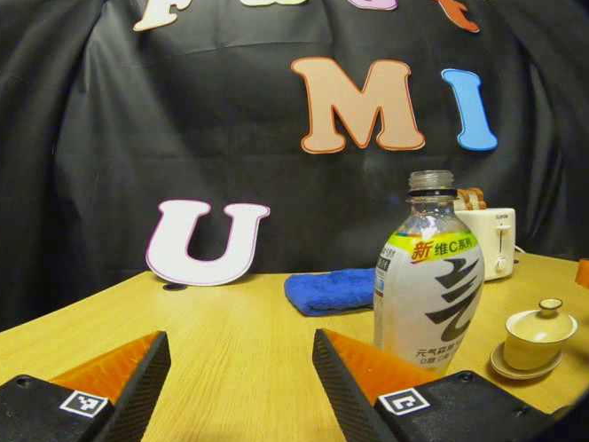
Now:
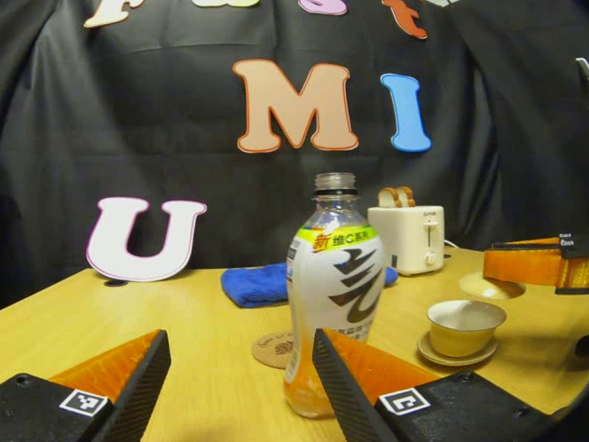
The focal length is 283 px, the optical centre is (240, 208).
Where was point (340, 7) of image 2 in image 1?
[389, 2]
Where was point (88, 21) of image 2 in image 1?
[136, 25]
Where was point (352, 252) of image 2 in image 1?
[455, 263]
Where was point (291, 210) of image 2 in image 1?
[359, 213]
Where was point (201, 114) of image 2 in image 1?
[262, 114]
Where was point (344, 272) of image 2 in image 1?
[446, 285]
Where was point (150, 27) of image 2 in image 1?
[201, 29]
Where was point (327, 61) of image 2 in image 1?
[386, 57]
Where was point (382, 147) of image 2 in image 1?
[449, 146]
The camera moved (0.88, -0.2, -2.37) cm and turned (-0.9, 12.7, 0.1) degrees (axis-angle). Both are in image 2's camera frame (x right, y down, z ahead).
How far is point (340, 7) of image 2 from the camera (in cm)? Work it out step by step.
In image 1: (389, 2)
Lens distortion: too large to triangulate
Estimated depth ≈ 79.4 cm
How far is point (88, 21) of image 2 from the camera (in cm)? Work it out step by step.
In image 1: (136, 25)
Lens distortion: too large to triangulate
Estimated depth ≈ 61.4 cm
